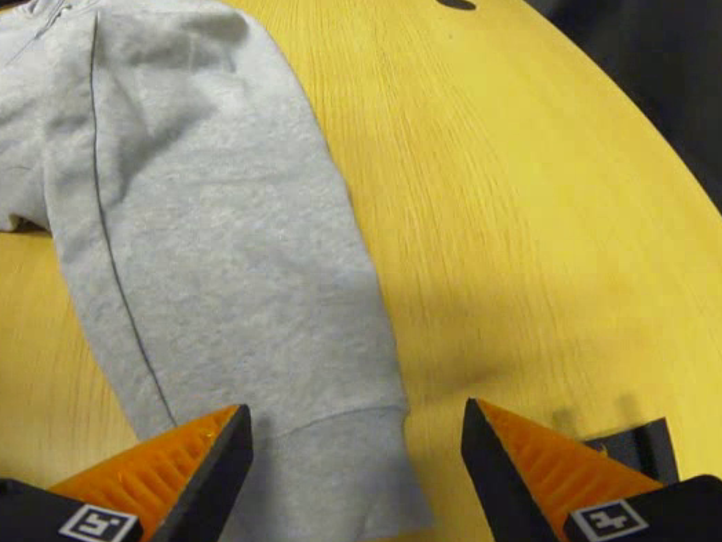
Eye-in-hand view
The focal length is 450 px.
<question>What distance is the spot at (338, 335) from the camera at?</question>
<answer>8.6 in</answer>
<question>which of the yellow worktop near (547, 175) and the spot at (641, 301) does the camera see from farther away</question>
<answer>the yellow worktop near (547, 175)</answer>
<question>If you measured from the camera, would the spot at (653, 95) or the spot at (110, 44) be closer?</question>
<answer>the spot at (110, 44)</answer>
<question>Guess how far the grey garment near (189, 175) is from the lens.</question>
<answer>10.5 in</answer>
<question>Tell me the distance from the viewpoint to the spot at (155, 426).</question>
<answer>7.1 in</answer>
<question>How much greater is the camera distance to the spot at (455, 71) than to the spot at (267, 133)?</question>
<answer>3.7 in</answer>
